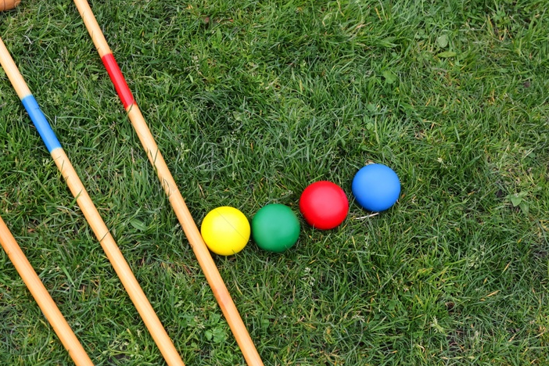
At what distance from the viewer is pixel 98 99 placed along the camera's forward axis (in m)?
3.26

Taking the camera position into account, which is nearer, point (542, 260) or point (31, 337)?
point (31, 337)

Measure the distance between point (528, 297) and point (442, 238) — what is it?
0.40 m

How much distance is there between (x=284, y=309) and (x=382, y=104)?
3.38 ft

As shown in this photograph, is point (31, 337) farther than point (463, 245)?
No

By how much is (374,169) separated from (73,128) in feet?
3.93

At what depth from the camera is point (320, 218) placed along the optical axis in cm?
311

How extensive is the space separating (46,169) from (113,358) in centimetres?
77

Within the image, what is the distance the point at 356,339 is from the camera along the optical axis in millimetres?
3104

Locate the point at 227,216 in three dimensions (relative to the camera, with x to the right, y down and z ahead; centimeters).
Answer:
(-18, 12, 304)

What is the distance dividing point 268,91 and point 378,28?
2.00 feet

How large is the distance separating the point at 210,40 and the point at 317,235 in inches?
37.9

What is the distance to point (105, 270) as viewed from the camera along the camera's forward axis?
117 inches

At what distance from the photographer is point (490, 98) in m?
3.66

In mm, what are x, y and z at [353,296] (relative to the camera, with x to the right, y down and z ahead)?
(295, 429, 3151)

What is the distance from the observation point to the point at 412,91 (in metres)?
3.59

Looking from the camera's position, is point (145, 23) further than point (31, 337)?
Yes

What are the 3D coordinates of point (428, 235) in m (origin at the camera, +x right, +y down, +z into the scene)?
(0.60, 0.21, 3.32)

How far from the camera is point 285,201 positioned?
326 cm

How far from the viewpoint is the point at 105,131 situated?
3.21 metres

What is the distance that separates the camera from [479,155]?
11.6 feet
